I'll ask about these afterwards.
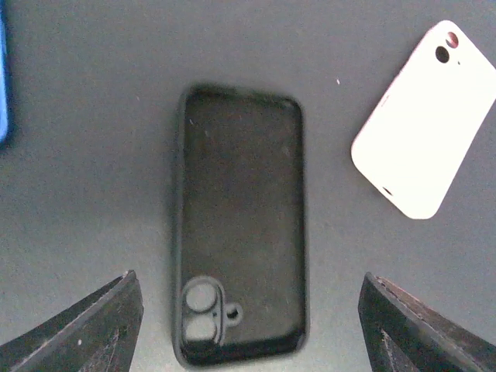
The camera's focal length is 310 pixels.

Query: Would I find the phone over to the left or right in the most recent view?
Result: right
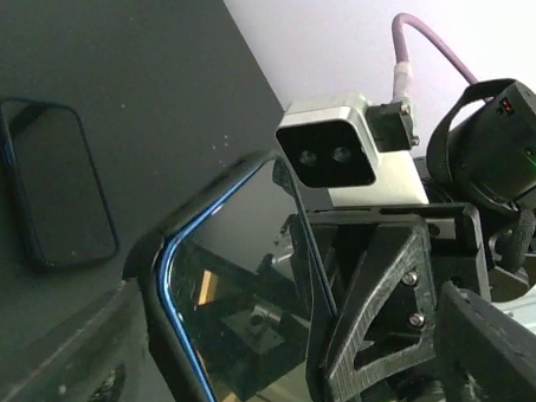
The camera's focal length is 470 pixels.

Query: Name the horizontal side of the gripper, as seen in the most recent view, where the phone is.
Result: left
